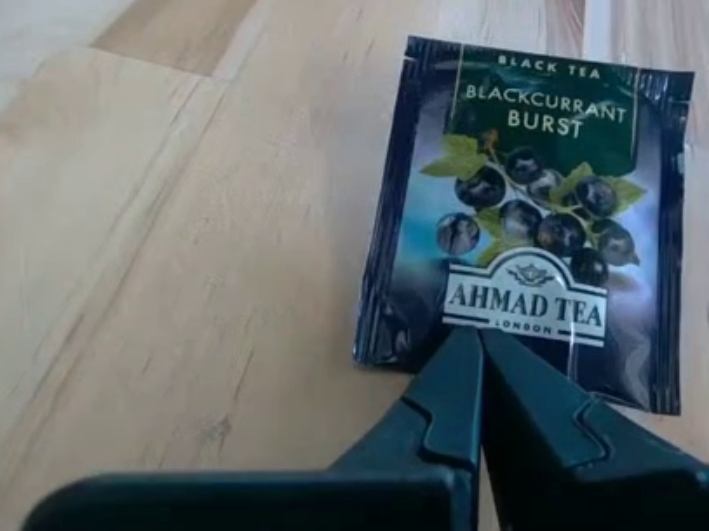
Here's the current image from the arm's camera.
If I drew a straight line from the spot at (396, 448) to the dark purple-black sachet seen at (535, 201), how long would it be? A rough figure will do.
Approx. 7 centimeters
Find the depth of the dark purple-black sachet seen at (535, 201). A rough figure will do.
Approx. 12 centimeters
Seen from the camera, which is farther off, the spot at (633, 126) or the spot at (666, 60)?
The spot at (666, 60)
Is the spot at (30, 399) more than 8 centimeters from where the picture was taken?
Yes
